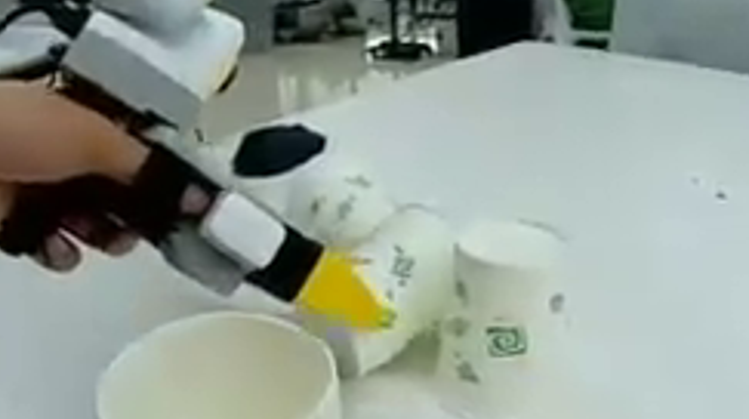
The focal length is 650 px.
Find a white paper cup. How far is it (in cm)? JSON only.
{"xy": [402, 263], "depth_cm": 32.7}
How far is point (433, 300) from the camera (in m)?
0.324
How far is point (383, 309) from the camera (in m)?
0.305
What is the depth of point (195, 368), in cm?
21.6
